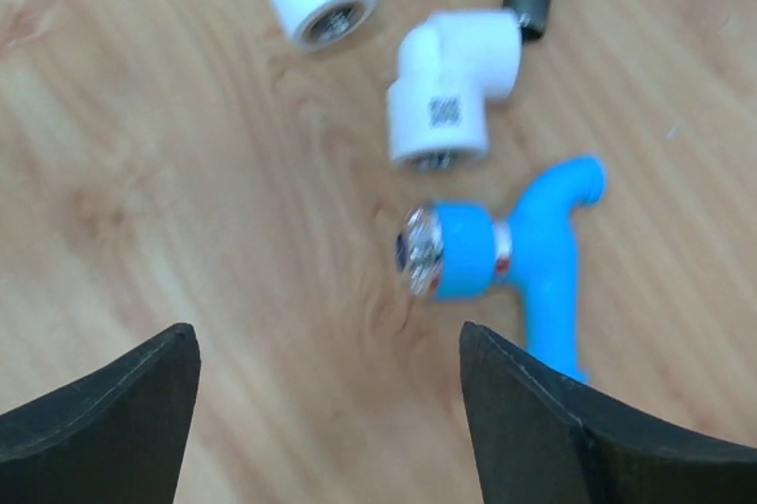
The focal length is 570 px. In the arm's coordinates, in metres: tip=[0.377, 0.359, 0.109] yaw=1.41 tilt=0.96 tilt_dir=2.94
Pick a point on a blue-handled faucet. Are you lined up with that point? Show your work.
Blue-handled faucet: pixel (469, 250)
Going straight down, the gripper lands at: (305, 333)
Error right in the image ≈ 0.059 m
Error up in the image ≈ 0.030 m
Image right, in the arm's axes = (cos(yaw), sin(yaw)) = (cos(1.41), sin(1.41)) = (0.160, 0.987)
Image up, in the arm's axes = (-sin(yaw), cos(yaw)) = (-0.987, 0.160)
Move = error right × image right + error up × image up = 0.059 × (0.160, 0.987) + 0.030 × (-0.987, 0.160) = (-0.020, 0.063) m
Goal = tip + move = (0.377, 0.359) + (-0.020, 0.063) = (0.357, 0.422) m
Length of the move = √((-0.020)² + 0.063²) = 0.066 m
Lined up (within 0.02 m)? 0.066 ≥ 0.02, so no
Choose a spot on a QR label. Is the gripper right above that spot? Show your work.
QR label: pixel (445, 117)
Going straight down, the gripper lands at: (305, 333)
Error right in the image ≈ 0.050 m
Error up in the image ≈ 0.078 m
Image right, in the arm's axes = (cos(yaw), sin(yaw)) = (cos(1.41), sin(1.41)) = (0.160, 0.987)
Image up, in the arm's axes = (-sin(yaw), cos(yaw)) = (-0.987, 0.160)
Move = error right × image right + error up × image up = 0.050 × (0.160, 0.987) + 0.078 × (-0.987, 0.160) = (-0.069, 0.062) m
Goal = tip + move = (0.377, 0.359) + (-0.069, 0.062) = (0.308, 0.421) m
Length of the move = √((-0.069)² + 0.062²) = 0.093 m
Lined up (within 0.02 m)? 0.093 ≥ 0.02, so no
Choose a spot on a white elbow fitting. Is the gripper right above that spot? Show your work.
White elbow fitting: pixel (461, 50)
Going straight down, the gripper lands at: (305, 333)
Error right in the image ≈ 0.057 m
Error up in the image ≈ 0.103 m
Image right, in the arm's axes = (cos(yaw), sin(yaw)) = (cos(1.41), sin(1.41)) = (0.160, 0.987)
Image up, in the arm's axes = (-sin(yaw), cos(yaw)) = (-0.987, 0.160)
Move = error right × image right + error up × image up = 0.057 × (0.160, 0.987) + 0.103 × (-0.987, 0.160) = (-0.093, 0.073) m
Goal = tip + move = (0.377, 0.359) + (-0.093, 0.073) = (0.284, 0.432) m
Length of the move = √((-0.093)² + 0.073²) = 0.118 m
Lined up (within 0.02 m)? 0.118 ≥ 0.02, so no
